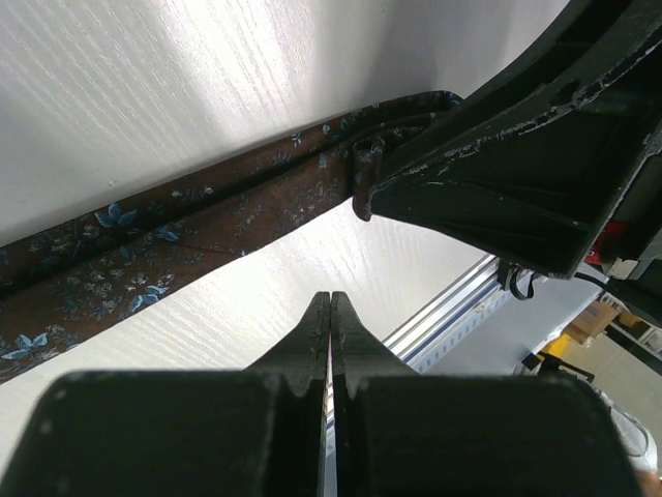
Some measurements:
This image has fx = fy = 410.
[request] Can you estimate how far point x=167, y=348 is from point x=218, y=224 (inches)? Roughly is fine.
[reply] 3 inches.
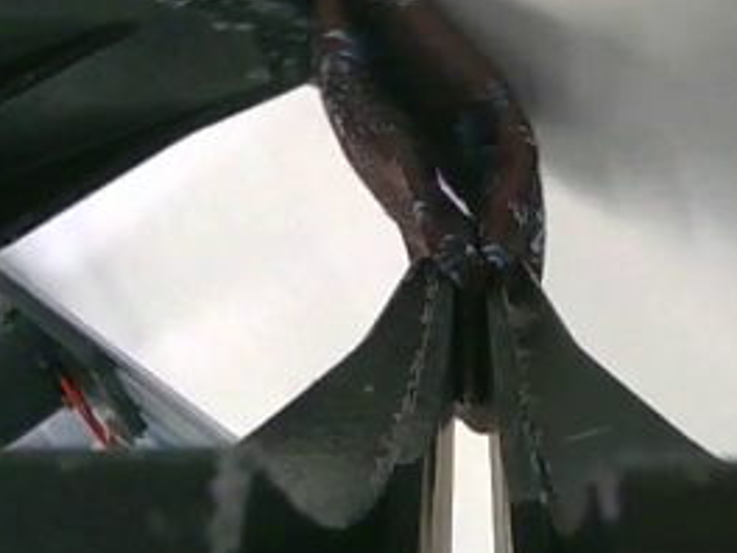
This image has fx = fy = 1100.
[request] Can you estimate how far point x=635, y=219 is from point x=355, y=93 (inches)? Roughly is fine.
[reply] 2 inches.
